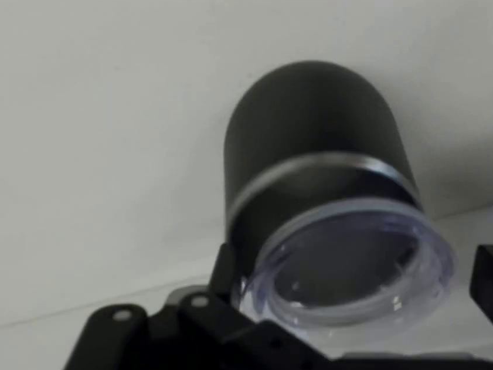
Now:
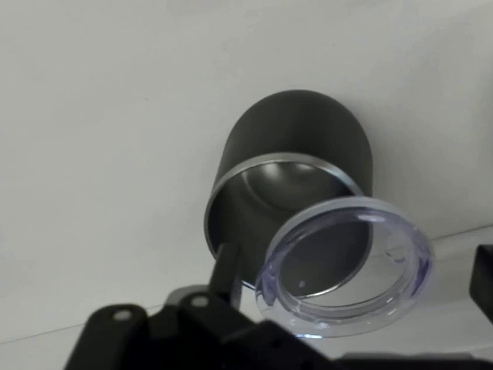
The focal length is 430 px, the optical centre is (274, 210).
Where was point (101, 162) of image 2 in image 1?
[81, 143]
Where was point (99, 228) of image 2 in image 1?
[83, 214]
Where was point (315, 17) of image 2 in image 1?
out of view
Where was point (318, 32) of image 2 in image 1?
out of view
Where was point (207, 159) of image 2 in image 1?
[204, 138]
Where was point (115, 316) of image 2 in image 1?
on the gripper
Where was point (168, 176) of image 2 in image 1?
[159, 157]
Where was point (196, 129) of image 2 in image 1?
[191, 106]
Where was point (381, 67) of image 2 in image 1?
[404, 33]
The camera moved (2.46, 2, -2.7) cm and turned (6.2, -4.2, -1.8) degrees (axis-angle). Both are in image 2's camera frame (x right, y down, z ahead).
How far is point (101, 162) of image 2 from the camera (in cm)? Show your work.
Same point in image 1: (81, 143)
Lens distortion: small
Corrected for the turn = (81, 143) rotated by (-6.2, 4.2, 1.8) degrees = (121, 186)
Shift in y = 186 - 162 = 24 px
Pixels from centre = 186 - 210 = -24 px
Depth = (focal length * move down - pixels from centre * move ahead) / shift = (430 * 2 - (-24) * (-2.7)) / 24 = (860 - 64.8) / 24 = 795.2 / 24 = 33.1 cm
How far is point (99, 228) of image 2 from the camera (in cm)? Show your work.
Same point in image 1: (83, 214)
Lens distortion: small
Corrected for the turn = (83, 214) rotated by (-6.2, 4.2, 1.8) degrees = (118, 255)
Shift in y = 255 - 228 = 27 px
Pixels from centre = 255 - 210 = 45 px
Depth = (focal length * move down - pixels from centre * move ahead) / shift = (430 * 2 - 45 * (-2.7)) / 27 = (860 - (-121.5)) / 27 = 981.5 / 27 = 36.4 cm
